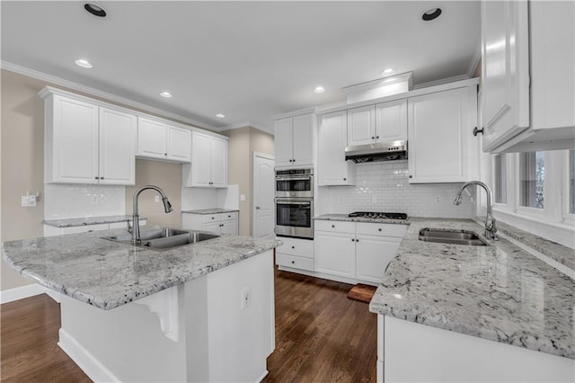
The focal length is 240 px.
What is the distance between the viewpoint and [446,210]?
3.05m

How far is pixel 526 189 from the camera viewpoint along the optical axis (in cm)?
172

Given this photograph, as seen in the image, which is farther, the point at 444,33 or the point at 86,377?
the point at 444,33

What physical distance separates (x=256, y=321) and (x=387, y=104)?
116 inches

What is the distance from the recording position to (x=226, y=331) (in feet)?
4.15

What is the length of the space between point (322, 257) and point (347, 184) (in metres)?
1.10

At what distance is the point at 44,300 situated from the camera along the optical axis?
2801 mm

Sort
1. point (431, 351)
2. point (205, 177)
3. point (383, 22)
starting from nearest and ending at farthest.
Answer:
point (431, 351) → point (383, 22) → point (205, 177)

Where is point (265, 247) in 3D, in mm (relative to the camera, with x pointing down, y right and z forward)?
(343, -134, 1449)

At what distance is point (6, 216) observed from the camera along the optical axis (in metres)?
2.73

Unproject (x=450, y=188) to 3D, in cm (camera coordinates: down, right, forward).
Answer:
(-4, 208, 303)

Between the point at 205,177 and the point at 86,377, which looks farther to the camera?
the point at 205,177

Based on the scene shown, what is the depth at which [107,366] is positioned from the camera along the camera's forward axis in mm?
1504

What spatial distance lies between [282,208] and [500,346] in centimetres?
327

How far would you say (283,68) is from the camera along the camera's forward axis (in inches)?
114

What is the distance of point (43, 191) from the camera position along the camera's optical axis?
2979 millimetres

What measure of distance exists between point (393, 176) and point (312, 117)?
147 cm

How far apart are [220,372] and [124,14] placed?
2.75 metres

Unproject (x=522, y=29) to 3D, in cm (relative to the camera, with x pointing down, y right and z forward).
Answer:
(-41, 59, 60)

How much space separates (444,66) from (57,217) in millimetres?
5192

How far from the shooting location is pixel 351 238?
3.14 meters

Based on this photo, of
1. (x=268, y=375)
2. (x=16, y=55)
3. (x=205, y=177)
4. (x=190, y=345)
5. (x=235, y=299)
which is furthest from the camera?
(x=205, y=177)

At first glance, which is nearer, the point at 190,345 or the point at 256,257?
the point at 190,345
